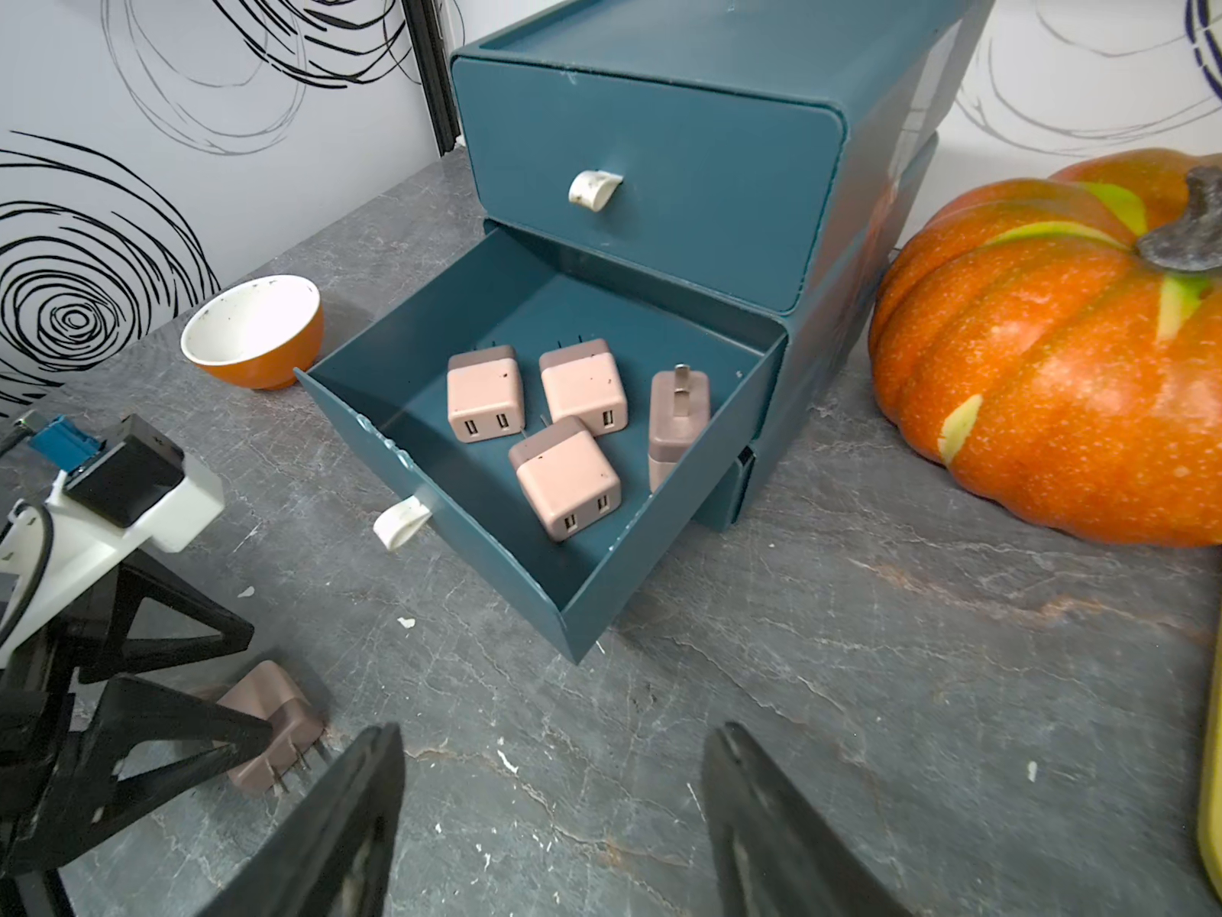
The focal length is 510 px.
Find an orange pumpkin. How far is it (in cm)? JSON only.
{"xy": [1083, 338], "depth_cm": 23.3}
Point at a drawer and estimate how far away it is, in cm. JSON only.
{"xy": [722, 160], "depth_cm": 18.9}
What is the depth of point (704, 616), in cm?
29.5
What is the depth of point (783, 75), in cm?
18.2
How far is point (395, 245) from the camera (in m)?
0.60
